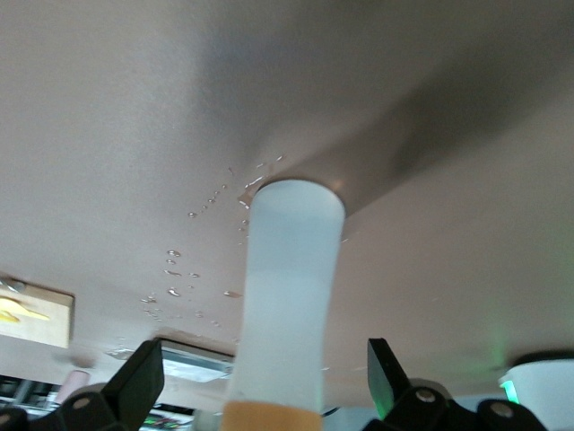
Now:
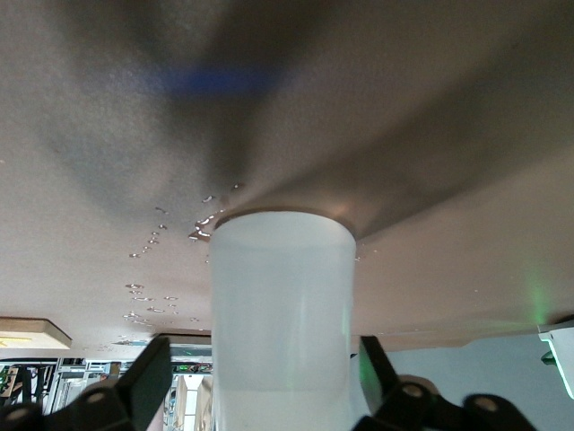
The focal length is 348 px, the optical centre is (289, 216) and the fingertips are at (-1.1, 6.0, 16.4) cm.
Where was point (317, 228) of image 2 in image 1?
[323, 200]
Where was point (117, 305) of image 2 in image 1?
[145, 281]
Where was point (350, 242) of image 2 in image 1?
[340, 218]
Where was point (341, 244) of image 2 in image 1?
[334, 218]
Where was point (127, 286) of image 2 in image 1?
[167, 253]
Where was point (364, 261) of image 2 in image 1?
[348, 243]
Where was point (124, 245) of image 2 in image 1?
[191, 201]
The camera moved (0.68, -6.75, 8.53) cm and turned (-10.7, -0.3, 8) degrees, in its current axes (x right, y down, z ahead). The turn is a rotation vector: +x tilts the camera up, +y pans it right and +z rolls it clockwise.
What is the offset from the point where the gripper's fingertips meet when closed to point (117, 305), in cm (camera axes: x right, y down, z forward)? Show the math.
In image 1: (145, 281)
Lens distortion: small
Without the rotation = (145, 281) rotated by (10.7, 0.3, -8) degrees = (156, 234)
Disparity in y = 234 - 305 = -71 px
Pixels from centre = 234 - 216 = 18 px
Depth = (focal length * move down - pixels from centre * move ahead) / disparity = (348 * (-6.75) - 18 * 8.53) / (-71) = (-2349 - 153.54) / (-71) = -2502.54 / (-71) = 35.2 cm
Right of the camera = (x - centre x) * depth / focal length = (117 - 289) * 35.2 / 348 = -17.4 cm
Down from the camera = (y - centre y) * depth / focal length = (305 - 216) * 35.2 / 348 = 9.0 cm
From the fingertips = (right, down, depth) - fingertips = (-17.4, 9.0, 35.2) - (-1.1, 6.0, 16.4) = (-16.3, 3.0, 18.8) cm
Between the fingers? no
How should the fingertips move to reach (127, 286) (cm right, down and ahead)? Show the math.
In image 1: (167, 253)
Lens distortion: small
Without the rotation = (167, 253) rotated by (10.7, 0.3, -8) degrees = (172, 204)
Disparity in y = 204 - 286 = -82 px
Pixels from centre = 204 - 216 = -12 px
Depth = (focal length * move down - pixels from centre * move ahead) / disparity = (348 * (-6.75) - (-12) * 8.53) / (-82) = (-2349 - (-102.36)) / (-82) = -2246.64 / (-82) = 27.4 cm
Right of the camera = (x - centre x) * depth / focal length = (127 - 289) * 27.4 / 348 = -12.8 cm
Down from the camera = (y - centre y) * depth / focal length = (286 - 216) * 27.4 / 348 = 5.5 cm
From the fingertips = (right, down, depth) - fingertips = (-12.8, 5.5, 27.4) - (-1.1, 6.0, 16.4) = (-11.7, -0.5, 11.0) cm
Between the fingers? no
